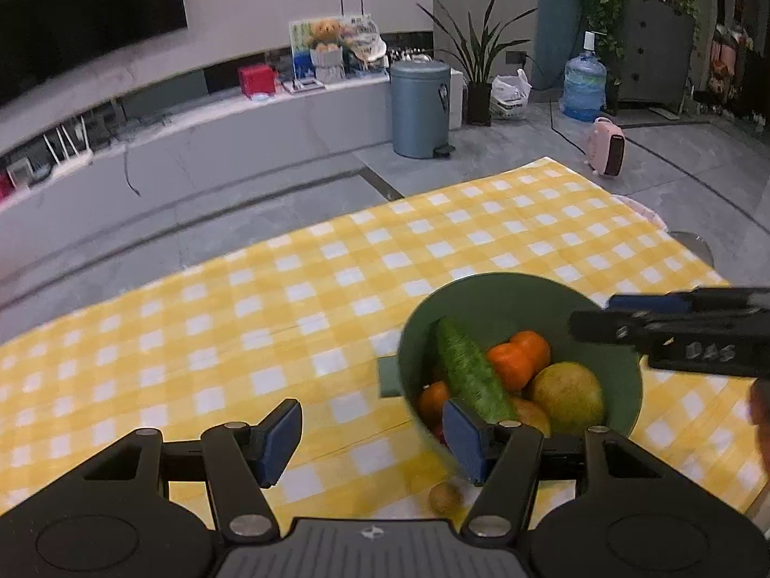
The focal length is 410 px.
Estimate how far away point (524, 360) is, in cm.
31.4
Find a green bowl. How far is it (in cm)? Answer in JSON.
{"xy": [507, 295], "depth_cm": 36.4}
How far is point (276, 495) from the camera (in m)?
0.301
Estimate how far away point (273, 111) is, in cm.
146.6
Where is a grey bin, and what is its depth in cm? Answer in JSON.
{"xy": [418, 107], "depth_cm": 148.8}
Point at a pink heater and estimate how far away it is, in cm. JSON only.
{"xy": [609, 144], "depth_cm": 137.1}
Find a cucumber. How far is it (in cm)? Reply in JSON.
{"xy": [471, 375], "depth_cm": 27.4}
